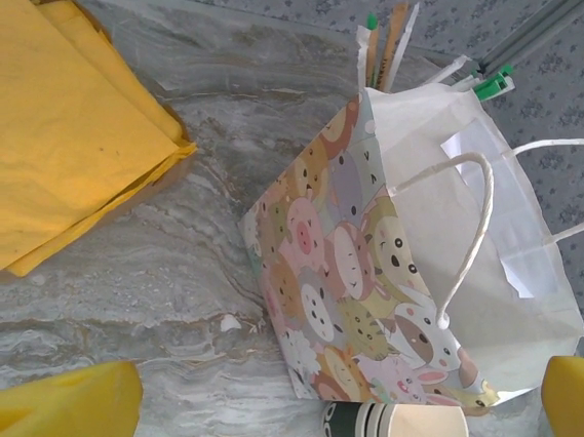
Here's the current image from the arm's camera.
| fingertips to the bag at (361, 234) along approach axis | 16.3 cm. |
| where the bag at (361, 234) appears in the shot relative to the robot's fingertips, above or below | Above. |
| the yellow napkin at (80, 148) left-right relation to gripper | Left. |
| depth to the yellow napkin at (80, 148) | 35.8 cm. |
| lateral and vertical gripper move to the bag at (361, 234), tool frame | Right: 1.5 cm; down: 4.2 cm. |
